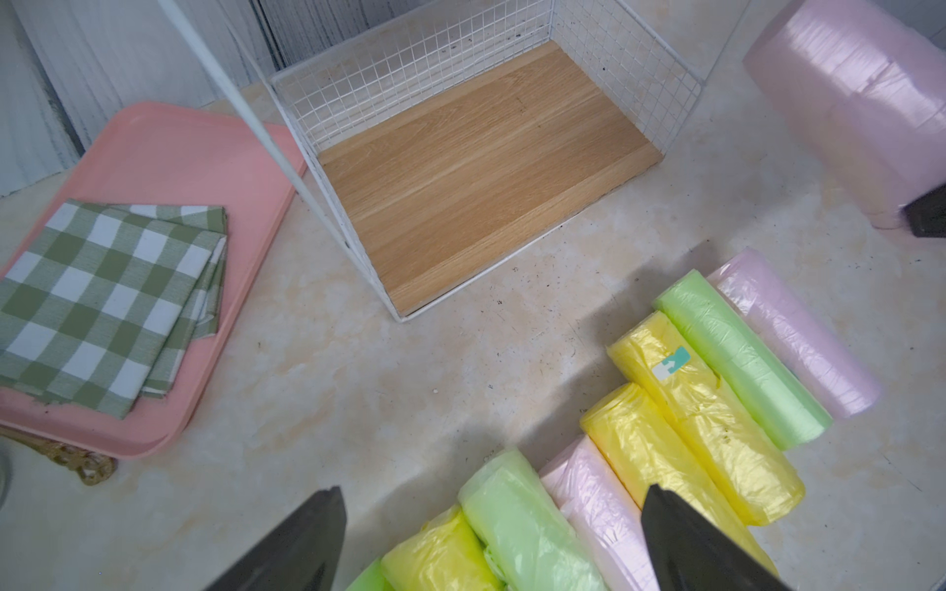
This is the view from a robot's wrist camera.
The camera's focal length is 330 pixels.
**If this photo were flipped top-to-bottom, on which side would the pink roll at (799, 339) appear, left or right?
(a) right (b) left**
a

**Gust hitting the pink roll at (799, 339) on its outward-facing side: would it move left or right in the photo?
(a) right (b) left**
b

